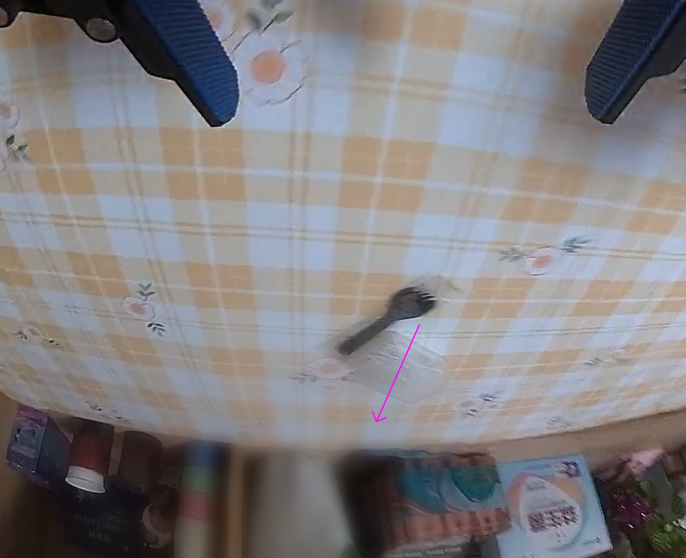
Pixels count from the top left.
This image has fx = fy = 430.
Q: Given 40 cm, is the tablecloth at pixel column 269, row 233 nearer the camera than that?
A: yes
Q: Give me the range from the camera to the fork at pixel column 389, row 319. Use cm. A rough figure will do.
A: 34
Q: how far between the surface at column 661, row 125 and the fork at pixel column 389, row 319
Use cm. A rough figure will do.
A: 24
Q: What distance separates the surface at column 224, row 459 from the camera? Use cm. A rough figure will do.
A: 60
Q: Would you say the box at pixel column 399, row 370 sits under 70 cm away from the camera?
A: yes
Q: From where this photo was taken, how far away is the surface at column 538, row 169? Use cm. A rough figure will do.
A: 24
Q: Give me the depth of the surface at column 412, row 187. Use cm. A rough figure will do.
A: 25
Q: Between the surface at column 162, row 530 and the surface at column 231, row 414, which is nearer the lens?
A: surface at column 231, row 414
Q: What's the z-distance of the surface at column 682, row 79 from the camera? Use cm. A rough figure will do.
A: 18
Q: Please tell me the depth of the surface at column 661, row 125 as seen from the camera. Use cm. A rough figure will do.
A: 20
